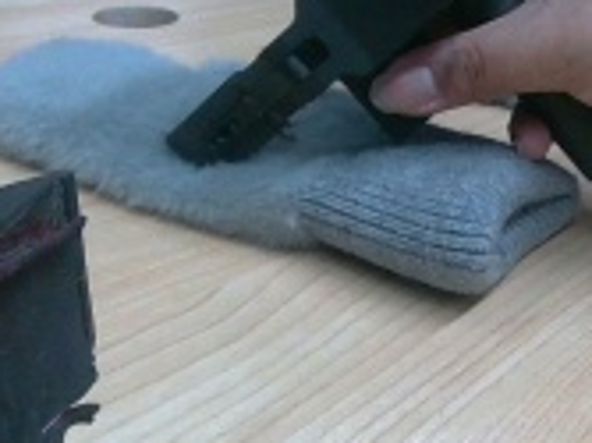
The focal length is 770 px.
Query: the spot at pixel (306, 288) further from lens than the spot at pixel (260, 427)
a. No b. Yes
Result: b.
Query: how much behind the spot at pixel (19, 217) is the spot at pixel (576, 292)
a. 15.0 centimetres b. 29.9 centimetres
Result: a.
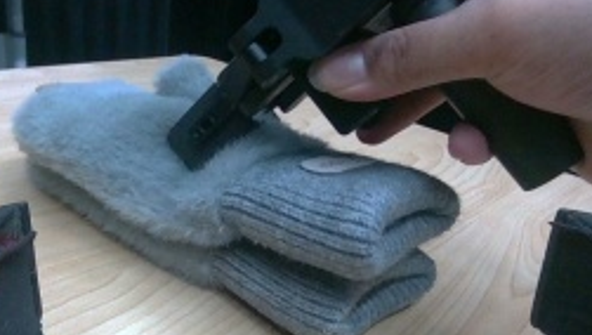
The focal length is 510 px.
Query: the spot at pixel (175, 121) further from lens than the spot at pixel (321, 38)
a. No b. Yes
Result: b.
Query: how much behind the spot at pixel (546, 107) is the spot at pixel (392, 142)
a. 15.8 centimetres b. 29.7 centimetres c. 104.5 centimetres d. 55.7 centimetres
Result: b.
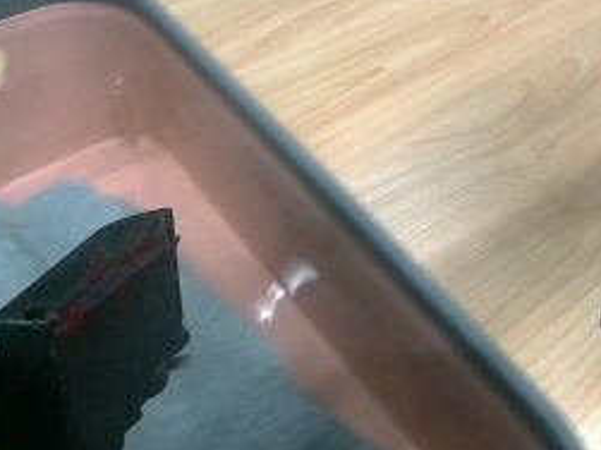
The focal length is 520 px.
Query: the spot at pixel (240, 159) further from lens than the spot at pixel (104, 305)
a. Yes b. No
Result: a.
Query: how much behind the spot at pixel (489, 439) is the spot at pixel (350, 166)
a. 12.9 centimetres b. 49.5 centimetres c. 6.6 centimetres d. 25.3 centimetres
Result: a.
